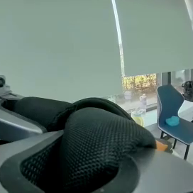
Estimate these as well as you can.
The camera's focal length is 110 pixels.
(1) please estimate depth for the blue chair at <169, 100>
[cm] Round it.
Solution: approx. 119 centimetres
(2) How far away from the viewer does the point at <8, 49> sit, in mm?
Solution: approx. 802 millimetres
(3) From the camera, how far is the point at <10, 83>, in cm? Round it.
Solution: approx. 90 centimetres
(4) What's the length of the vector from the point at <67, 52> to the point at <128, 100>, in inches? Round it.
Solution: approx. 43 inches
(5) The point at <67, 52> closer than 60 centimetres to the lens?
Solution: no
